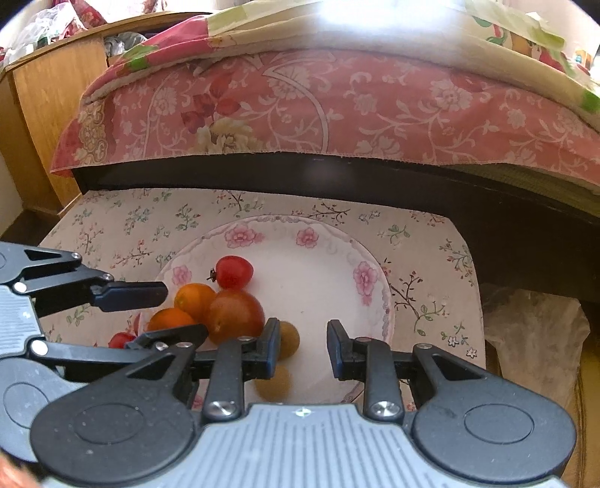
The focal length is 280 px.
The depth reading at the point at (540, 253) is 27 cm.
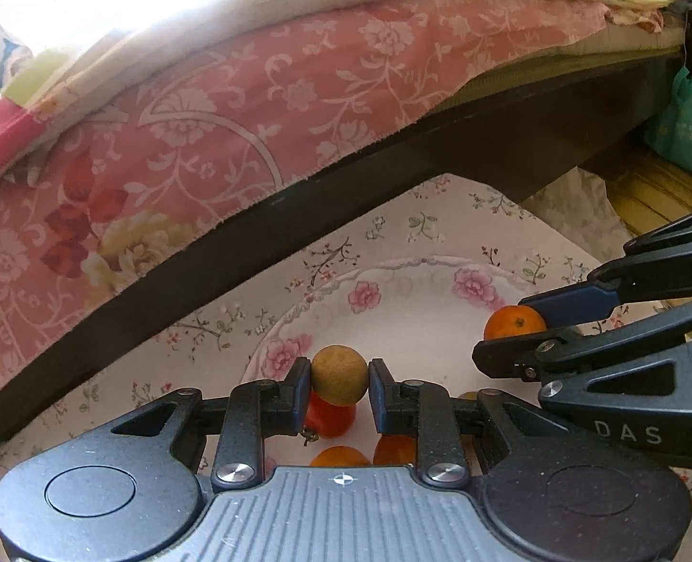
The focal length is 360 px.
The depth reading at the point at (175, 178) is 21 cm.
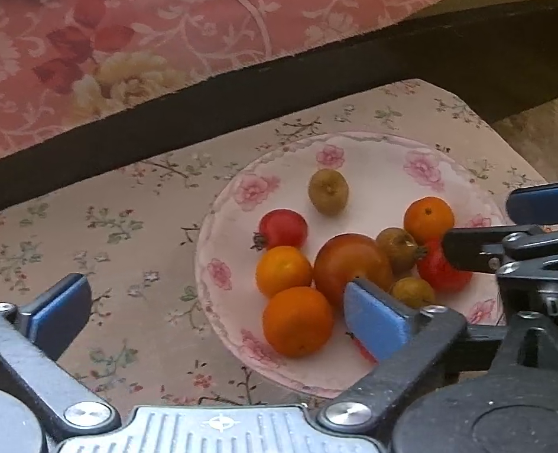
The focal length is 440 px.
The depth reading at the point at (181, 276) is 28 cm.
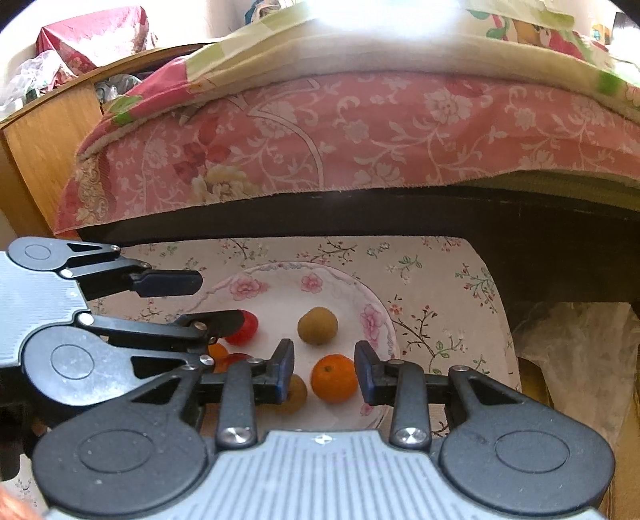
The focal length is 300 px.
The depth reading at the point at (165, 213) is 35 cm.
